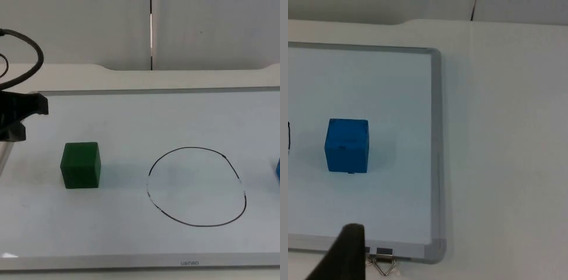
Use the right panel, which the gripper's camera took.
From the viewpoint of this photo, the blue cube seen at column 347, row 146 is 426 mm away.
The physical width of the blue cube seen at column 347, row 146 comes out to 53 mm.
